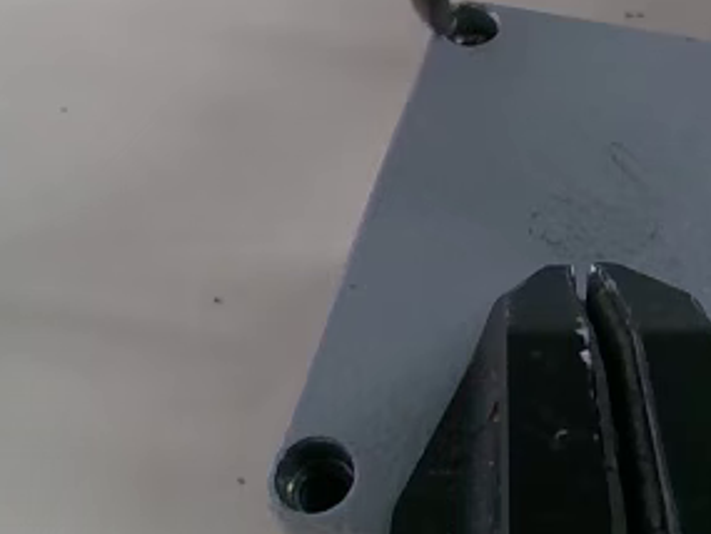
how much farther the spot at pixel (x=482, y=11) is than the spot at pixel (x=432, y=407): 29mm
Distance (the spot at pixel (x=547, y=190), the spot at pixel (x=432, y=407)): 30mm
which farther the spot at pixel (x=113, y=507) or the spot at pixel (x=487, y=26): the spot at pixel (x=113, y=507)
camera range to the spot at pixel (x=687, y=447): 68mm
the spot at pixel (x=642, y=198) distance from lens: 109mm
depth of the spot at pixel (x=547, y=190): 111mm
